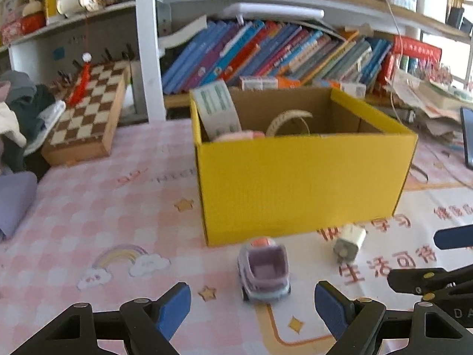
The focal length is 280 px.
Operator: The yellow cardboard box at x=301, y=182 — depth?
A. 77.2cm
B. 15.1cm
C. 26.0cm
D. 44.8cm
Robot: C. 26.0cm
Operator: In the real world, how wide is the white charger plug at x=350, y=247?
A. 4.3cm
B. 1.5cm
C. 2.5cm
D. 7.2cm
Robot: C. 2.5cm
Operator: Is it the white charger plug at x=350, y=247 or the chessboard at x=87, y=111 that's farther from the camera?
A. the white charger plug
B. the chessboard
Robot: B. the chessboard
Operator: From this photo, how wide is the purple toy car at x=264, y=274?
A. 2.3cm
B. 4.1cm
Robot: B. 4.1cm
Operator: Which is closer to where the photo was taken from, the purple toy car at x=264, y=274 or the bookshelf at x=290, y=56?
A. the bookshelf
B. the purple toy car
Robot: B. the purple toy car
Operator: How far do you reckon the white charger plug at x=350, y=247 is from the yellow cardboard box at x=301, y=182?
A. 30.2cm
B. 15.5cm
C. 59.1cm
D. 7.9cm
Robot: D. 7.9cm
